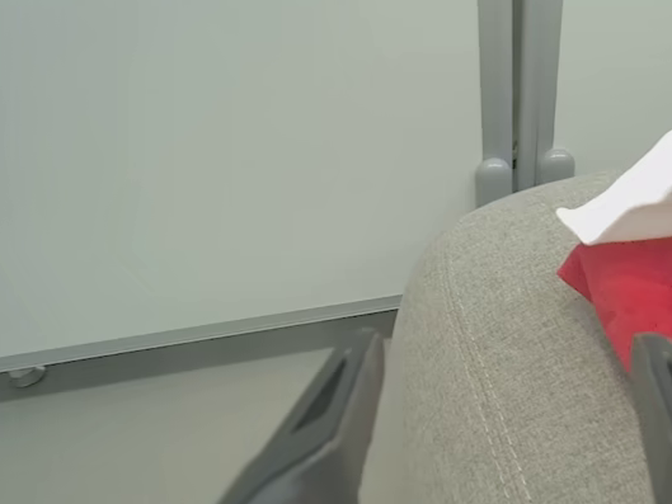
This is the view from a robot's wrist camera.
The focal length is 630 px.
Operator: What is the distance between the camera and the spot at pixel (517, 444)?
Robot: ~9.1 in
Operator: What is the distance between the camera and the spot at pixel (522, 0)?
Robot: ~22.2 in
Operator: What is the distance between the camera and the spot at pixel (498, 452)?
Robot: ~9.3 in
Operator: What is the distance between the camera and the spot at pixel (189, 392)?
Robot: ~29.9 in
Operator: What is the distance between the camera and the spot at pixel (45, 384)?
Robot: ~32.4 in
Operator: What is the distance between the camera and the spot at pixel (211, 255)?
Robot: ~27.1 in
